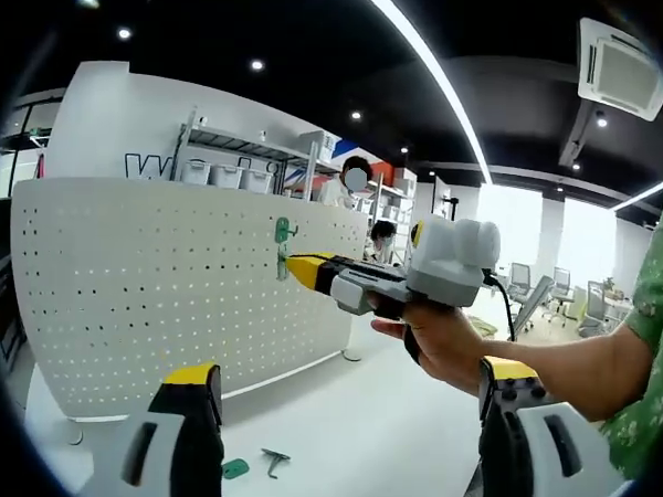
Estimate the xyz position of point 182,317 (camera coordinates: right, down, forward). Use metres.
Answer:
(-0.220, 0.098, 0.282)

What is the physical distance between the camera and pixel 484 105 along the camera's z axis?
2151 mm

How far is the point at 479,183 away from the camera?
467.2 centimetres

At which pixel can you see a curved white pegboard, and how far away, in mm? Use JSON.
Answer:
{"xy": [153, 284], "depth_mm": 245}

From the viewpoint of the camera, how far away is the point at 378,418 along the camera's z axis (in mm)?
347

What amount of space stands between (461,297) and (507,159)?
5.10 meters

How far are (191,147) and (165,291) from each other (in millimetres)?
2569

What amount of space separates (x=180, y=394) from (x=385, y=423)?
0.41m

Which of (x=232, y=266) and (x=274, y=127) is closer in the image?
(x=232, y=266)

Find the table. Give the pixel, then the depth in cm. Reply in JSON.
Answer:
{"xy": [350, 439], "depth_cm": 29.3}

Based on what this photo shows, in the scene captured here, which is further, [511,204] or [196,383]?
[511,204]

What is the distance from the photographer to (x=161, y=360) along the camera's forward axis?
0.26 m

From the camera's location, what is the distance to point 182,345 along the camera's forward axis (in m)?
0.28

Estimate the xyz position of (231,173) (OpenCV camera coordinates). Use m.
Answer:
(-0.967, -0.717, 2.025)

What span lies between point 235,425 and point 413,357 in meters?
0.32

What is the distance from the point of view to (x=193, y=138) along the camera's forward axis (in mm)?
1896

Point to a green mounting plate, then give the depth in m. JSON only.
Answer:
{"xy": [284, 229], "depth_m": 0.394}

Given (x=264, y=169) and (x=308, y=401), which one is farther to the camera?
(x=264, y=169)

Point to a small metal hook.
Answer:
(276, 460)

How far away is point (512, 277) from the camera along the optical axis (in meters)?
2.76

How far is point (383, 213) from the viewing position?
4174 mm
